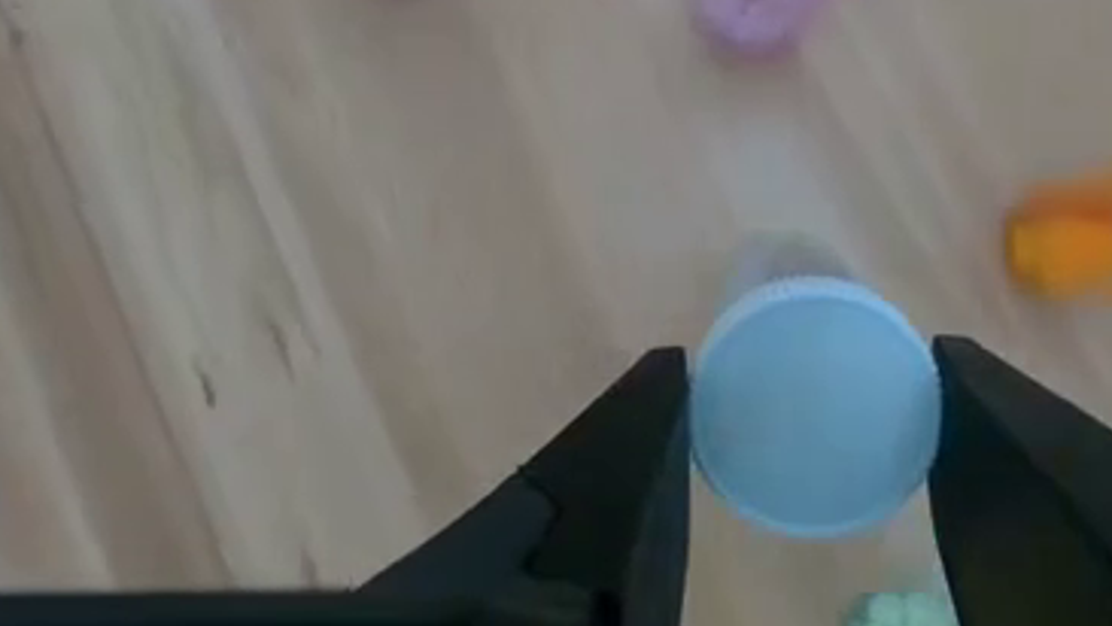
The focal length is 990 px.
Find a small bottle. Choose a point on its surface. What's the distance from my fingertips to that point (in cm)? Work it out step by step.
Where the fingertips would meet: at (798, 385), depth ~ 10.9 cm
Small bottle: at (815, 402), depth ~ 9.5 cm
Ahead = object depth - fingertip depth = 9.5 - 10.9 = -1.4 cm
Right of the fingertips ~ 0.0 cm
Down from the fingertips ~ -0.1 cm
Total distance = sqrt(ahead**2 + right**2 + down**2) = sqrt((-1.4)**2 + 0.0**2 + (-0.1)**2) = 1.4 cm
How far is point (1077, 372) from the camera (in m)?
0.186
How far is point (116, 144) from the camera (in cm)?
32.0
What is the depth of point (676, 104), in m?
0.185
